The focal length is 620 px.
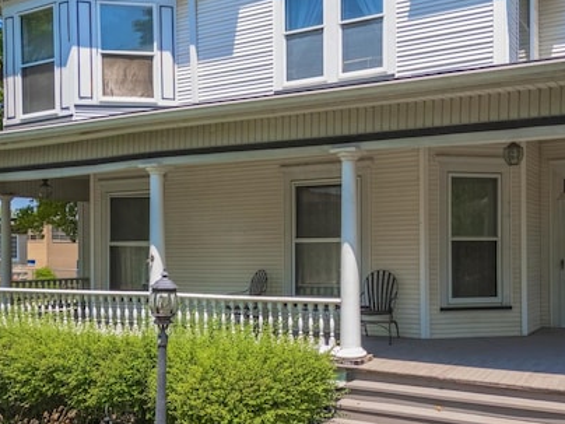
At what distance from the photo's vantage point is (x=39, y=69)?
38.6 ft

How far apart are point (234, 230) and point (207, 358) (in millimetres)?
4901

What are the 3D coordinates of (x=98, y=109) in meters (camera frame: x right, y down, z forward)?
(-3.13, -1.73, 11.12)

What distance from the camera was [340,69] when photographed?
31.3 ft

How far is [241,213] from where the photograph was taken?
1056cm

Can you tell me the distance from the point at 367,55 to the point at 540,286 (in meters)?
4.47

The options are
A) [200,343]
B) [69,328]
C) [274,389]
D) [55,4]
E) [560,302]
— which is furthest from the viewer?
[55,4]

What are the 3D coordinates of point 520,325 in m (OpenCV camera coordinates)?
(3.47, 1.64, 8.73)

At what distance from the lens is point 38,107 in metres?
11.7

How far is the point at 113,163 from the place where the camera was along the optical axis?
30.3ft

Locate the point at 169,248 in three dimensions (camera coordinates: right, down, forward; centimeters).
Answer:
(-200, 66, 1132)

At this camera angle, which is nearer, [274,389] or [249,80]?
[274,389]

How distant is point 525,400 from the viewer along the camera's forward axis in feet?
18.0

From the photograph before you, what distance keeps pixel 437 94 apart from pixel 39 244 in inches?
1682

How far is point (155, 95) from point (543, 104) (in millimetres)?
7173

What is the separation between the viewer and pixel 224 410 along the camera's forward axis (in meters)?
5.29

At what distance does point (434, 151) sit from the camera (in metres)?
8.82

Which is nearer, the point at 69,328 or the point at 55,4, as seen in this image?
the point at 69,328

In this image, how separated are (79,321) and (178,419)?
398cm

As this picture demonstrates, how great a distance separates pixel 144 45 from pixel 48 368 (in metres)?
6.36

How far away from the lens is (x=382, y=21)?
9.30 m

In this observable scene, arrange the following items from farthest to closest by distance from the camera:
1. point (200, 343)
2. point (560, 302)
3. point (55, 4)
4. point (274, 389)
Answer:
point (55, 4)
point (560, 302)
point (200, 343)
point (274, 389)
